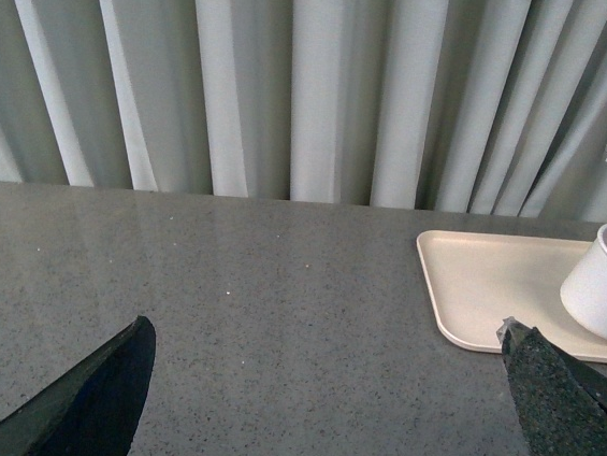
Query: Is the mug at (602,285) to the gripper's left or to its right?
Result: right
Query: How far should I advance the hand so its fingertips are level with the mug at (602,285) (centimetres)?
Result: 23.5 centimetres
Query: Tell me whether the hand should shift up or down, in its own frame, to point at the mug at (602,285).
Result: down
